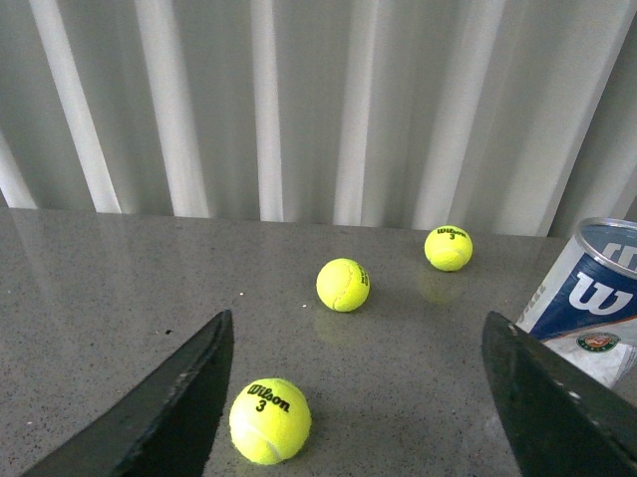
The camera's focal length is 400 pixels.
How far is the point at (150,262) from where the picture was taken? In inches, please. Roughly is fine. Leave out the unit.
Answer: 23
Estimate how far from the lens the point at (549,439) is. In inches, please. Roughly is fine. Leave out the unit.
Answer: 3
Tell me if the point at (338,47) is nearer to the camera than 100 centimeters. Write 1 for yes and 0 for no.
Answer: 1
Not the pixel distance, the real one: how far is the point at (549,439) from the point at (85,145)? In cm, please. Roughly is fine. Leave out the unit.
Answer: 73
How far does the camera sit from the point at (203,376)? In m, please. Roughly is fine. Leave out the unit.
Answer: 0.08
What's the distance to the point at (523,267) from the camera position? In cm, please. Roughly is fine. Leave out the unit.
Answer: 64
